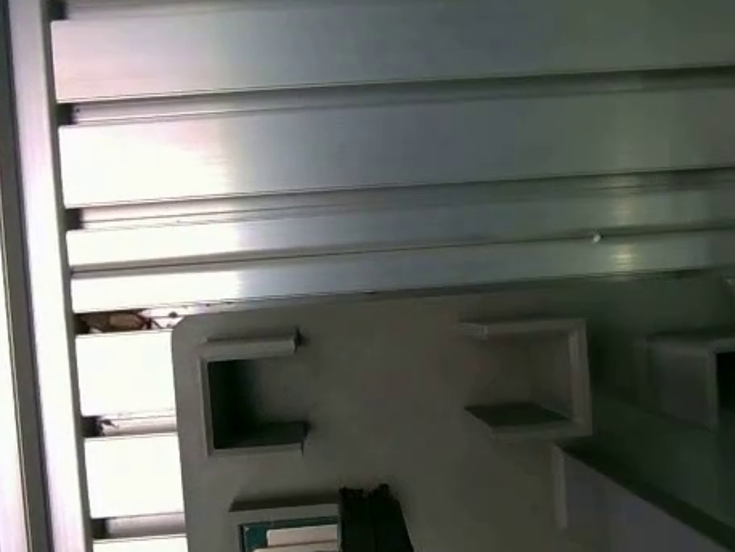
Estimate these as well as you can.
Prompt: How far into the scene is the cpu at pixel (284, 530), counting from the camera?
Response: 22.2 cm

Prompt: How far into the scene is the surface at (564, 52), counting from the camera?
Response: 25.3 cm

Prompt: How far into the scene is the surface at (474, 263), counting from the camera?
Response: 24.9 cm

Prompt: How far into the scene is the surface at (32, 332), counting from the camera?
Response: 23.6 cm

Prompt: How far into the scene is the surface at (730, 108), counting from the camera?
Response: 25.9 cm

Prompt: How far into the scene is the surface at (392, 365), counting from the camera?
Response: 24.0 cm

